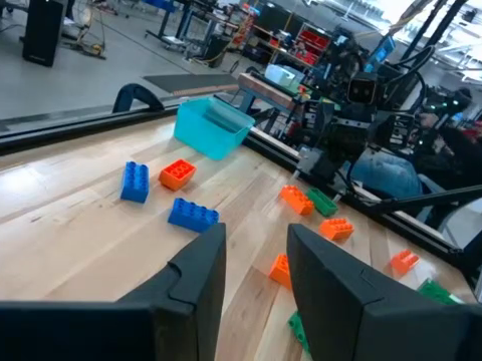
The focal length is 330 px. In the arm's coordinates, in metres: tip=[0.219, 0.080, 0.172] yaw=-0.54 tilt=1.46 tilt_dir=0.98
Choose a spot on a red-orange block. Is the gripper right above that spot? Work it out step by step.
Red-orange block: at (177, 173)
Spot straight below the gripper: below the image
Error right in the image: about -0.028 m
Error up in the image: about 0.347 m
Image right, in the arm's axes = (cos(yaw), sin(yaw)) = (cos(-0.54), sin(-0.54)) = (0.858, -0.514)
Image up, in the arm's axes = (-sin(yaw), cos(yaw)) = (0.514, 0.858)
Move = error right * image right + error up * image up = -0.028 * (0.858, -0.514) + 0.347 * (0.514, 0.858) = (0.154, 0.312) m
New position = tip + move = (0.219, 0.080) + (0.154, 0.312) = (0.373, 0.392) m
Length of the move = sqrt(0.154^2 + 0.312^2) = 0.348 m
Lined up (within 0.02 m)? 0.348 >= 0.02, so no
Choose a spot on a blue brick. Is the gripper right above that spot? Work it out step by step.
Blue brick: at (191, 216)
Spot straight below the gripper: below the image
Error right in the image: about 0.006 m
Error up in the image: about 0.262 m
Image right, in the arm's axes = (cos(yaw), sin(yaw)) = (cos(-0.54), sin(-0.54)) = (0.858, -0.514)
Image up, in the arm's axes = (-sin(yaw), cos(yaw)) = (0.514, 0.858)
Move = error right * image right + error up * image up = 0.006 * (0.858, -0.514) + 0.262 * (0.514, 0.858) = (0.140, 0.222) m
New position = tip + move = (0.219, 0.080) + (0.140, 0.222) = (0.359, 0.302) m
Length of the move = sqrt(0.140^2 + 0.222^2) = 0.262 m
Lined up (within 0.02 m)? 0.262 >= 0.02, so no
